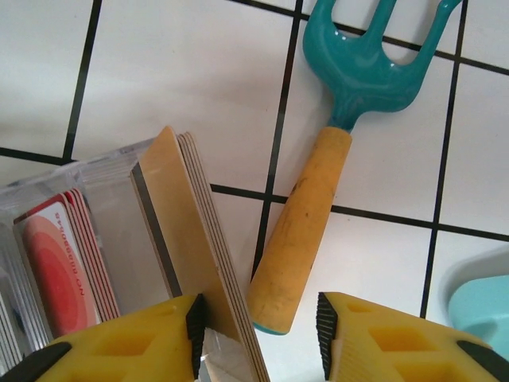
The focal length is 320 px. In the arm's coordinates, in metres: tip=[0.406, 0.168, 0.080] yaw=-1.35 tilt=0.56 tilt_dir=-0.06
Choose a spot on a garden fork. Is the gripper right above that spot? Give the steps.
Garden fork: at (298, 223)
Spot straight below the gripper: (237, 271)
Error right in the picture ≈ 0.026 m
Error up in the picture ≈ 0.025 m
Picture right, in the arm's axes = (cos(yaw), sin(yaw)) = (cos(-1.35), sin(-1.35)) = (0.219, -0.976)
Picture up, in the arm's axes = (-sin(yaw), cos(yaw)) = (0.976, 0.219)
Move = error right * picture right + error up * picture up = 0.026 * (0.219, -0.976) + 0.025 * (0.976, 0.219) = (0.030, -0.020) m
New position = tip + move = (0.406, 0.168) + (0.030, -0.020) = (0.436, 0.148) m
Length of the move = sqrt(0.030^2 + (-0.020)^2) = 0.036 m
Lined up (within 0.02 m)? 0.036 >= 0.02, so no
